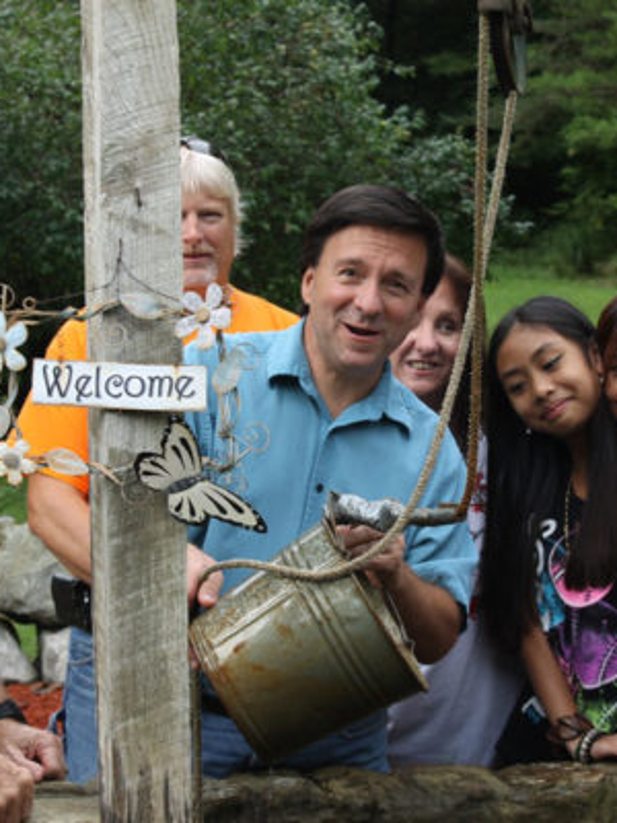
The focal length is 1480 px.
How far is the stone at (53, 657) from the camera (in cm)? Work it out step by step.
Endpoints: (61, 629), (55, 685)
True span ≈ 21.8 cm
Span in the image = sqrt((61 - 55)^2 + (685 - 629)^2) = 56 px
Distance = focal length * true span / span in the image = 1480 * 21.8 / 56 = 576.1 cm
